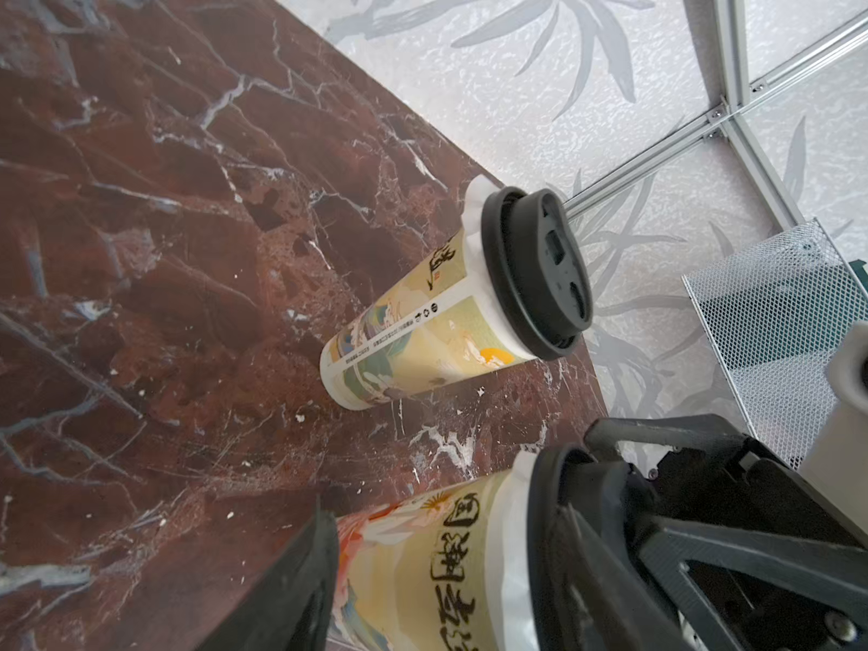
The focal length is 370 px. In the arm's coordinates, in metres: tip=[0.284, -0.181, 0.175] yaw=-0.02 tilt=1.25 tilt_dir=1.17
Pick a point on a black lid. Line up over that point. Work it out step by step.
Black lid: at (534, 261)
Where the gripper would land: (206, 562)
Offset right in the image ≈ 0.036 m
Offset up in the image ≈ 0.101 m
Image right, in the arm's axes = (cos(yaw), sin(yaw)) = (cos(-0.02), sin(-0.02)) = (1.000, -0.020)
Image up, in the arm's axes = (-sin(yaw), cos(yaw)) = (0.020, 1.000)
Move = offset right · image right + offset up · image up = 0.036 · (1.000, -0.020) + 0.101 · (0.020, 1.000) = (0.038, 0.100) m
Goal = tip + move = (0.284, -0.181) + (0.038, 0.100) = (0.322, -0.081) m
Length of the move = √(0.038² + 0.100²) = 0.107 m
Already lined up (within 0.02 m)? 0.107 ≥ 0.02, so no
